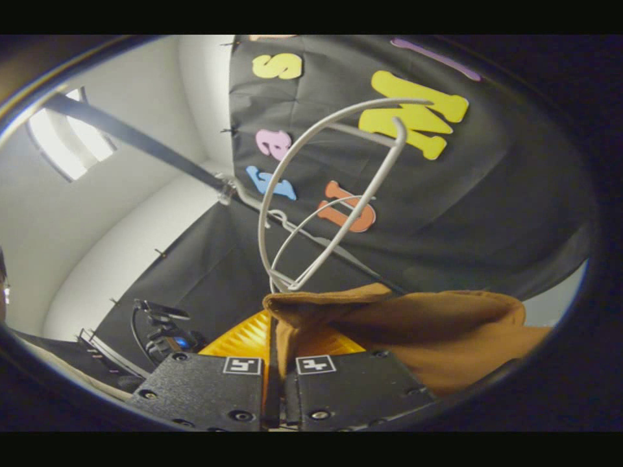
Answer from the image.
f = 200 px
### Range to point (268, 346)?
8.5 centimeters

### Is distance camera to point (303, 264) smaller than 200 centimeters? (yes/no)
yes

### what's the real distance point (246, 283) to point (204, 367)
137.9 centimeters

